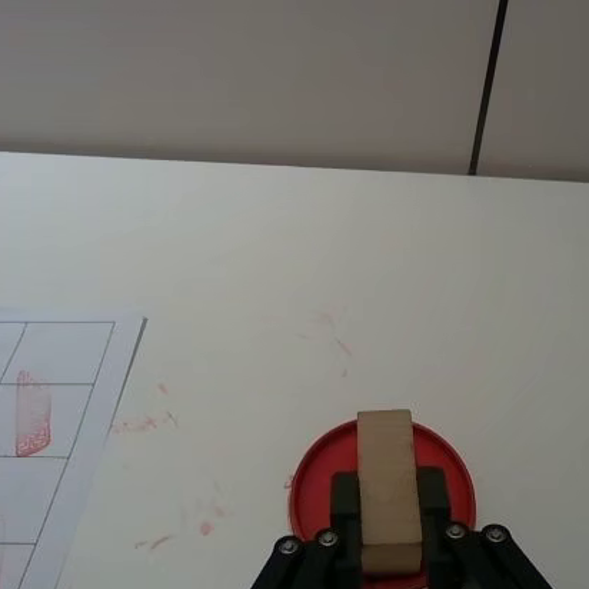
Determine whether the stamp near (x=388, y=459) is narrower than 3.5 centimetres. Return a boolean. true
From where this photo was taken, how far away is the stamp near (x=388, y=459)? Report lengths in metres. It's roughly 0.169 metres from the lens.
